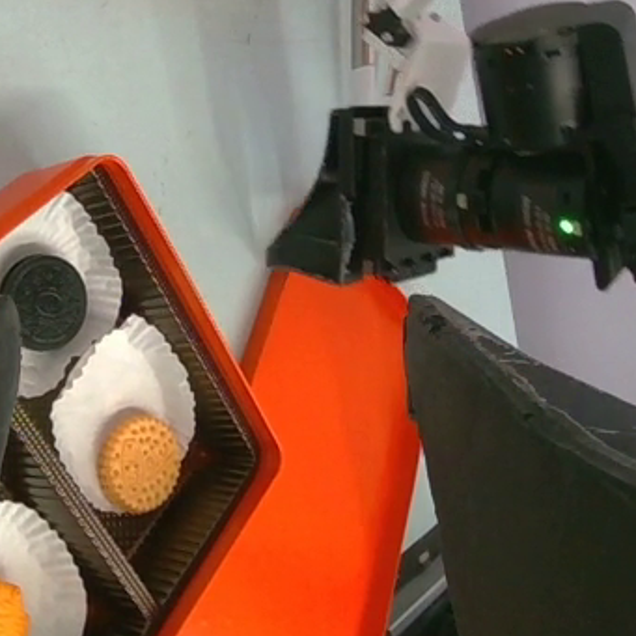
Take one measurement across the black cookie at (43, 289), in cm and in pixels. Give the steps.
True span ≈ 4.6 cm
Endpoints: (29, 256), (66, 343)
Apparent span = sqrt((66 - 29)^2 + (343 - 256)^2) = 95 px
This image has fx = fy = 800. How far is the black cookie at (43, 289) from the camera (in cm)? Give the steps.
Distance from the camera = focal length * true span / apparent span = 800 * 4.6 / 95 = 38.7 cm
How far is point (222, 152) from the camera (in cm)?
51.6
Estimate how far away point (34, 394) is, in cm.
37.2
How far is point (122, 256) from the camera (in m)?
0.40
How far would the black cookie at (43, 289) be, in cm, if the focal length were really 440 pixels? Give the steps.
Distance from the camera = focal length * true span / apparent span = 440 * 4.6 / 95 = 21.3 cm
